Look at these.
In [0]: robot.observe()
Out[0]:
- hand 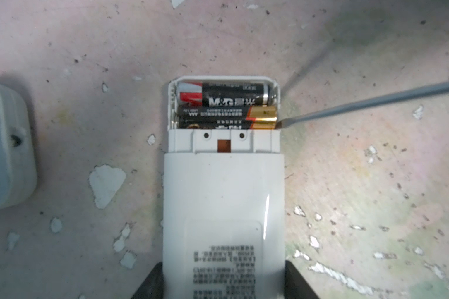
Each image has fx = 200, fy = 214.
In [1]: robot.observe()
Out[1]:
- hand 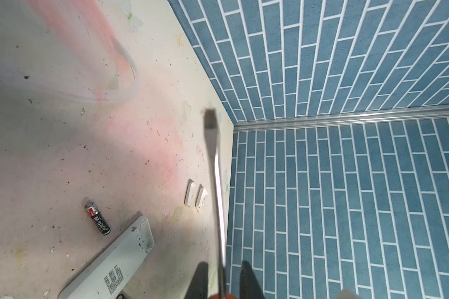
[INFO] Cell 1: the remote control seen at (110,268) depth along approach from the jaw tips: 9.3 centimeters
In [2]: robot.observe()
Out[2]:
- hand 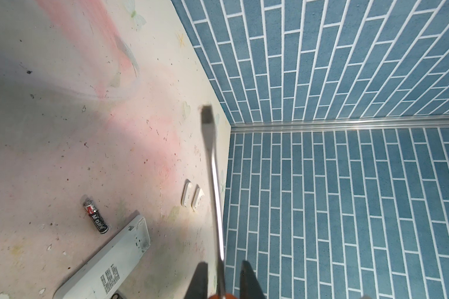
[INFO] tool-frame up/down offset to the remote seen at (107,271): down by 12.8 centimeters
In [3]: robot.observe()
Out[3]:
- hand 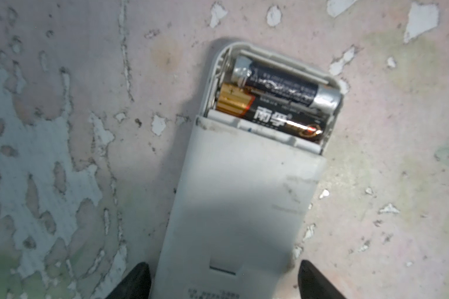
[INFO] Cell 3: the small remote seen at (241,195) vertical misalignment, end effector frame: up by 4.1 centimeters
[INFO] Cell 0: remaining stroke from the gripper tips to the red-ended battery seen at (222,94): 3.2 centimeters
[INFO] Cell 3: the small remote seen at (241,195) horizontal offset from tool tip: right by 0.8 centimeters
